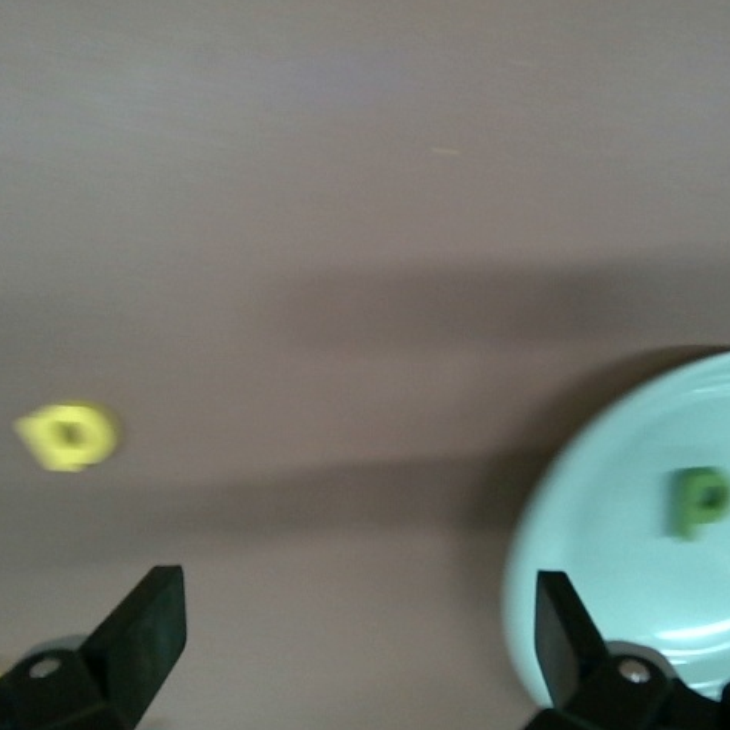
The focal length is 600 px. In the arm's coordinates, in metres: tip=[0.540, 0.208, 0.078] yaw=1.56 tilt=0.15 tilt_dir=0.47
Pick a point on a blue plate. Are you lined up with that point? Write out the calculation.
Blue plate: pixel (713, 516)
Spot straight below the gripper: (361, 462)
Error right in the picture ≈ 0.148 m
Error up in the picture ≈ -0.028 m
Picture right, in the arm's axes = (cos(yaw), sin(yaw)) = (cos(1.56), sin(1.56)) = (0.011, 1.000)
Picture up, in the arm's axes = (-sin(yaw), cos(yaw)) = (-1.000, 0.011)
Move = error right * picture right + error up * picture up = 0.148 * (0.011, 1.000) + (-0.028) * (-1.000, 0.011) = (0.030, 0.148) m
Goal = tip + move = (0.540, 0.208) + (0.030, 0.148) = (0.570, 0.356) m
Length of the move = sqrt(0.030^2 + 0.148^2) = 0.151 m
Lined up (within 0.02 m)? 0.151 >= 0.02, so no
